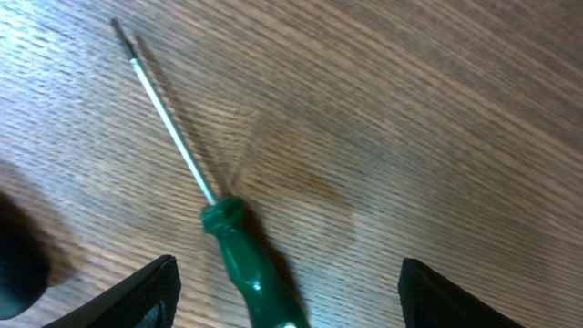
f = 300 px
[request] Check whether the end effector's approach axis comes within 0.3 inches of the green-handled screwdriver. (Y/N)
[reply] N
